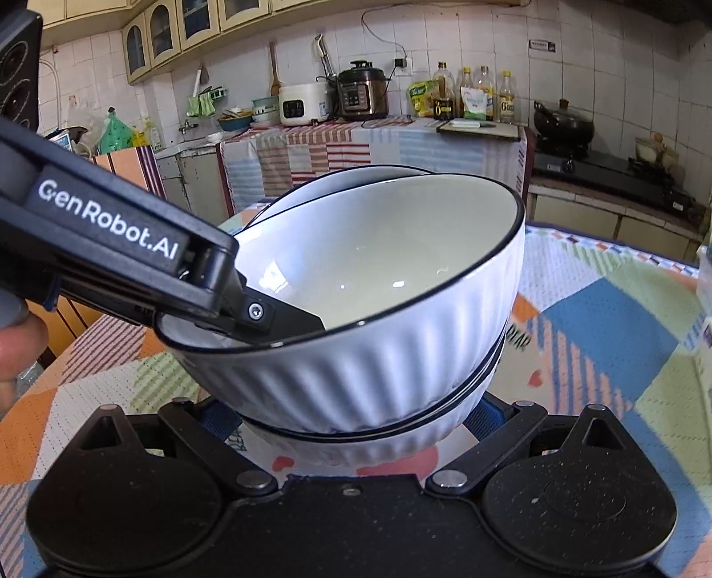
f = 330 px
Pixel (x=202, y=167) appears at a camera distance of 149.1cm.
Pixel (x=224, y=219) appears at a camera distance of 164.0cm.
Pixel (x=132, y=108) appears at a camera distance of 162.6cm.
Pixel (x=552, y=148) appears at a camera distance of 94.7cm.
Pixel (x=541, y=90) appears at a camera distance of 98.2cm.
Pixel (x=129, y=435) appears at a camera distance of 6.3cm.
